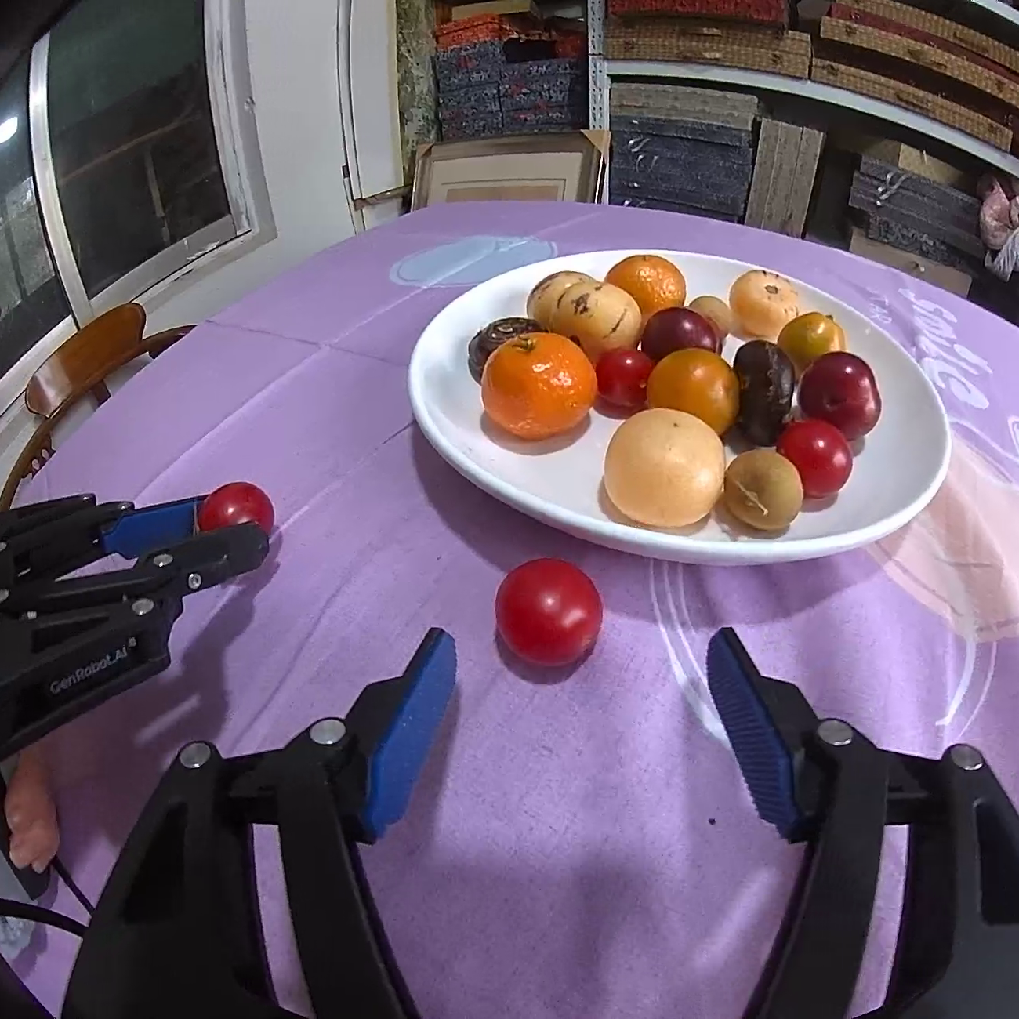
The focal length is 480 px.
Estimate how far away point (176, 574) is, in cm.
10.8
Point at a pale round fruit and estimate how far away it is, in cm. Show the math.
Position in the image: (665, 462)
Opposite edges: (604, 461), (723, 474)
Size in pixels = √((723 - 604)² + (474 - 461)²) = 120 px
Physical size ≈ 4.0 cm
Distance from the camera = focal length × physical size / size in pixels = 480 × 4.0 / 120 = 16.0 cm
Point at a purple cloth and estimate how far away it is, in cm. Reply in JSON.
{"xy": [582, 857], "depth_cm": 10.4}
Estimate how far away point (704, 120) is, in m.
0.90
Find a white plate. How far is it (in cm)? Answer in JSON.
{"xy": [552, 479], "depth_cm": 18.4}
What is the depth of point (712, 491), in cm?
15.0
